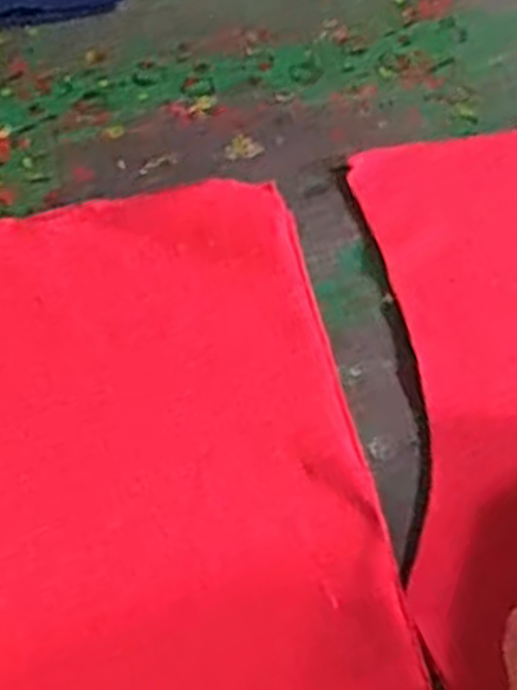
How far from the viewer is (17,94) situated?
2.513ft

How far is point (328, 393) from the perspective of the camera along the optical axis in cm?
63.1

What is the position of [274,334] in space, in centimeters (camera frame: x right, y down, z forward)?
(1.0, -0.7, 65.1)

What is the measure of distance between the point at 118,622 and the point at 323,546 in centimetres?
12.1

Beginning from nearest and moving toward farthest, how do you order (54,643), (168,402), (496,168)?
(54,643) < (168,402) < (496,168)

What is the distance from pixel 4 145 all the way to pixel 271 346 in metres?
0.257

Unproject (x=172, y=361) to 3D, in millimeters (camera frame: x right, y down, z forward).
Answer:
(-54, 10, 644)

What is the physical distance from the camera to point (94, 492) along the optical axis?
1.995 ft

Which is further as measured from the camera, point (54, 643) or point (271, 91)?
point (271, 91)

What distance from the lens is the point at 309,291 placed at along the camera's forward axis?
66.8cm

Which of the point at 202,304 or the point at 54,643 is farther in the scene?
the point at 202,304

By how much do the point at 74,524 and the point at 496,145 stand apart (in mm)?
405

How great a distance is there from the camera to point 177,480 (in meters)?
0.606

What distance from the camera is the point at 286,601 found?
0.569 meters

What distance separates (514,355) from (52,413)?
0.958 ft

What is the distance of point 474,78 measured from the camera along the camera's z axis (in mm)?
780

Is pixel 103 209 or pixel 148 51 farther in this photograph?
pixel 148 51

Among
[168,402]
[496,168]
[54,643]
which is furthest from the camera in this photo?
[496,168]

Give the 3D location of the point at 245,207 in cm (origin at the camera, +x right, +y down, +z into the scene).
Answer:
(-0.8, -9.4, 69.4)

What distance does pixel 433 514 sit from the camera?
594 mm

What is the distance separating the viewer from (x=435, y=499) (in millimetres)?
599

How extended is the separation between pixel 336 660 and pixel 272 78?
17.22 inches

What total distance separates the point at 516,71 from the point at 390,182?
160 mm
